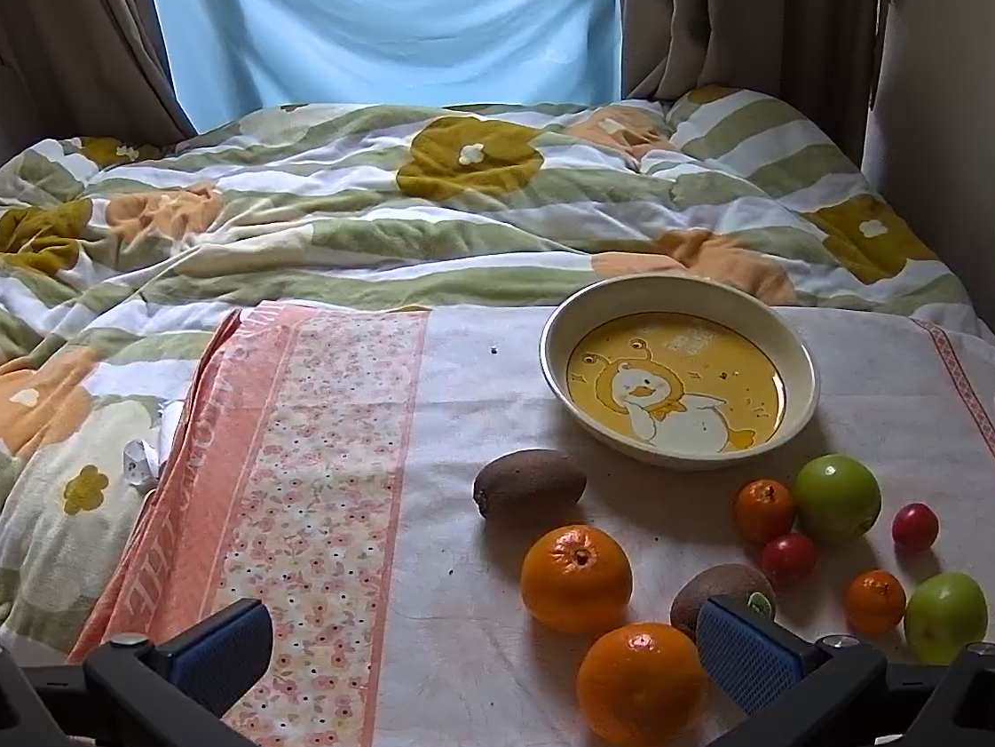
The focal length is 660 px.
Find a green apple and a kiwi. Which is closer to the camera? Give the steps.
Green apple: pixel (945, 615), depth ≈ 28.3 cm
Kiwi: pixel (526, 483), depth ≈ 37.3 cm
Compare the depths: 28.3 < 37.3
Answer: green apple
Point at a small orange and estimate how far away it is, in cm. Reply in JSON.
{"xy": [639, 680], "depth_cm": 27.5}
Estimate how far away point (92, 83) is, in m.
1.241
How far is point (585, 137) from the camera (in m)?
1.134
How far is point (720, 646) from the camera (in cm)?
12.5
